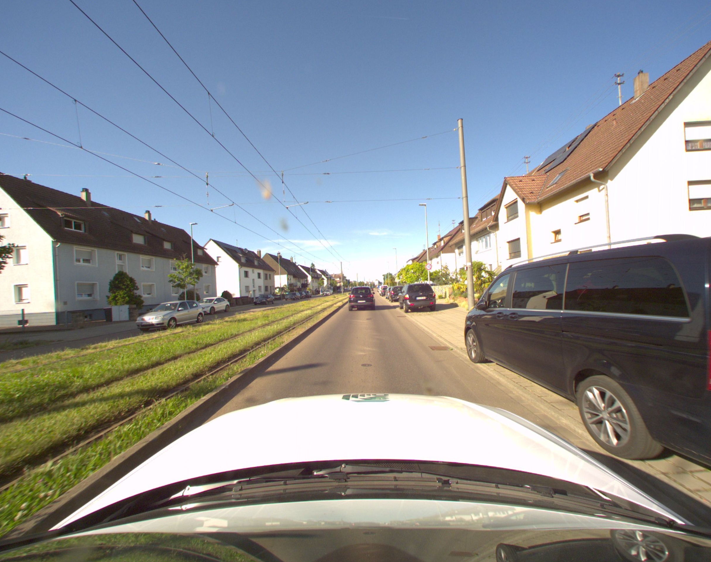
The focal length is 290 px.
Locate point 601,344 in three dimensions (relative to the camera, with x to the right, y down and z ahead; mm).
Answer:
(2179, 560, 2465)

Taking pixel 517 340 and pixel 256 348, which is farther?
pixel 256 348

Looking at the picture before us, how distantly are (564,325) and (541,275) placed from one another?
0.83m

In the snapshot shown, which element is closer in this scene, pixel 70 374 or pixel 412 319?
pixel 70 374

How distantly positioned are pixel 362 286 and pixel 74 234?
23.8 metres

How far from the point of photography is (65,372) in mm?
5658

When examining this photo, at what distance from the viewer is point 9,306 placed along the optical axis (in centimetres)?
2158

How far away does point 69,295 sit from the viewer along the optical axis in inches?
888

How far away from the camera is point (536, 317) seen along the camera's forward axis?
3.43 metres

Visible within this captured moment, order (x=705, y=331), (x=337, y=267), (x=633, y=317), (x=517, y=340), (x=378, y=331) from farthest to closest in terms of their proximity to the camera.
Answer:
1. (x=337, y=267)
2. (x=378, y=331)
3. (x=517, y=340)
4. (x=633, y=317)
5. (x=705, y=331)

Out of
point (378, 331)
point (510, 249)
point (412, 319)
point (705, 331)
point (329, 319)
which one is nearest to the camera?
point (705, 331)

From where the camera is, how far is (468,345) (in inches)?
234

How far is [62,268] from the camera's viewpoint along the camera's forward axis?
22.1 m

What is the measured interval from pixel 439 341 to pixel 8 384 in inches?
342

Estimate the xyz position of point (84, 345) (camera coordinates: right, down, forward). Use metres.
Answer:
(-10.37, 2.45, 11.18)

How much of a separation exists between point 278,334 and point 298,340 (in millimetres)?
1594

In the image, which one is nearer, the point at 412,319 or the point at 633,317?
the point at 633,317

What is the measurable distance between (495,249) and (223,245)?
4773 centimetres

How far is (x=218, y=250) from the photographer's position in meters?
51.7

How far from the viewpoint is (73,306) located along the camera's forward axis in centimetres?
2277

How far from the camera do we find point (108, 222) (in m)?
29.3

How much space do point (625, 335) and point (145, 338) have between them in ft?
44.3

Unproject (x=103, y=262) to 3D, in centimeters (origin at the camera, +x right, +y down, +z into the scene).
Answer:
(-2201, -155, 2551)
